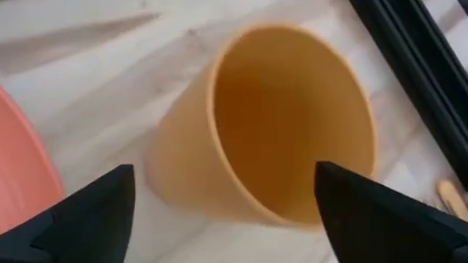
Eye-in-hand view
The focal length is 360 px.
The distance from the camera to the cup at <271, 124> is 185 mm.
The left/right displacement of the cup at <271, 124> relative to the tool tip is 30 mm right.
